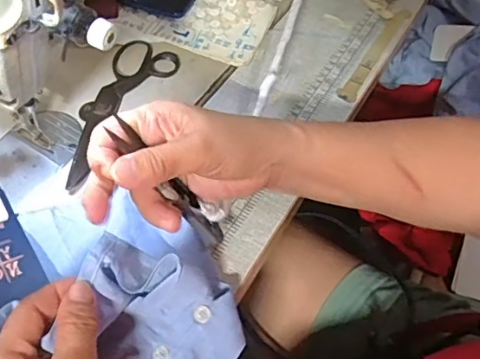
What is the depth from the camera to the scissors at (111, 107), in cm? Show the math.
Opposite edges: (175, 53), (64, 187)
Real size across the line of sight ~ 15.2 cm
Apparent size = sqrt((175 - 64)**2 + (187 - 53)**2) = 174 px
Focal length ~ 520 px
Depth = focal length * real size / apparent size = 520 * 15.2 / 174 = 45.4 cm
